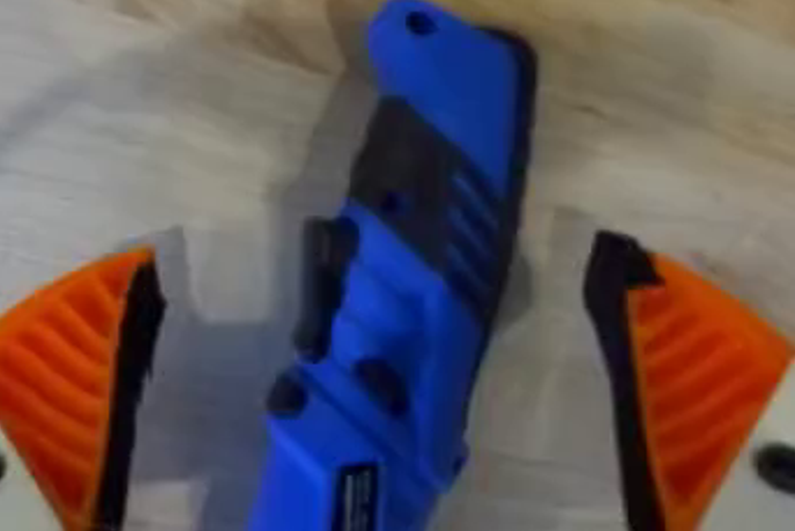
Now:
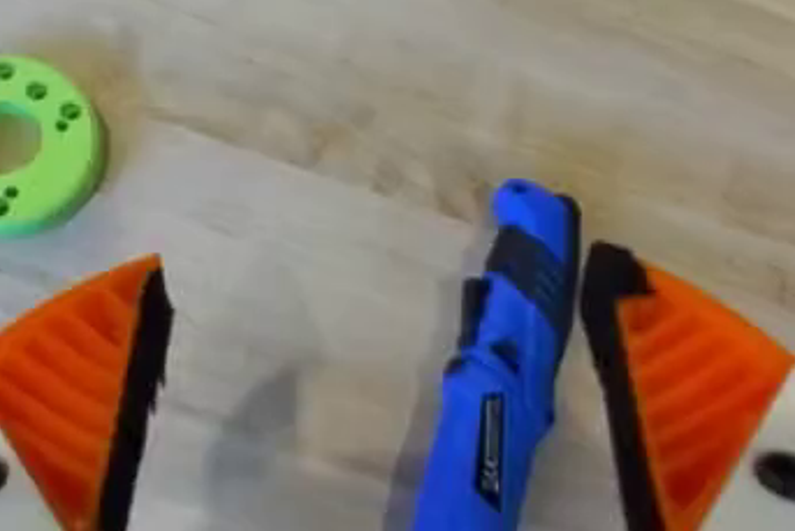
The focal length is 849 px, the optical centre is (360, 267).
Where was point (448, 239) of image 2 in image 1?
[282, 103]
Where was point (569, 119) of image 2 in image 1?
out of view
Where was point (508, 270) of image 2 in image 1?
[391, 205]
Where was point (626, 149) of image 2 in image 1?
out of view
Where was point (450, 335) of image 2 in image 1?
[288, 293]
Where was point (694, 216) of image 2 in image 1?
[744, 33]
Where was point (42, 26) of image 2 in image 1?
out of view
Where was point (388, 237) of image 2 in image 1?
[157, 109]
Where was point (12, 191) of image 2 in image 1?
out of view
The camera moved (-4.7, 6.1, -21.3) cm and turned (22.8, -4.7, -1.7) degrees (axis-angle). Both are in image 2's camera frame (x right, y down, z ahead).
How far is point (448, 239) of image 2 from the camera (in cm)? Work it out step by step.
In image 1: (282, 103)
Lens distortion: small
With the camera's turn undone = (282, 103) rotated by (-22.8, 4.7, 1.7) degrees = (352, 444)
Parallax in y = 444 - 239 = 205 px
Pixels from centre = 444 - 267 = 177 px
Depth = (focal length * move down - pixels from centre * move ahead) / parallax = (849 * 6.1 - 177 * (-21.3)) / 205 = (5178.9 - (-3770.1)) / 205 = 8949 / 205 = 43.7 cm
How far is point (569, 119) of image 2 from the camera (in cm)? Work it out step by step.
In image 1: out of view, so can't triangulate
Depth by eye ~ 45.8 cm
